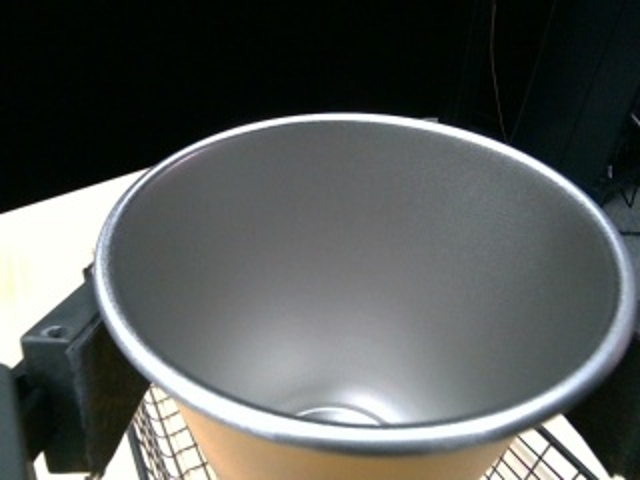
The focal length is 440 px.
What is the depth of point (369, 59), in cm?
116.1
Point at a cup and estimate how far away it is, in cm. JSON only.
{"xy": [363, 291], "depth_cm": 12.0}
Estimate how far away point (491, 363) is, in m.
0.093
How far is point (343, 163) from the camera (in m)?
0.104
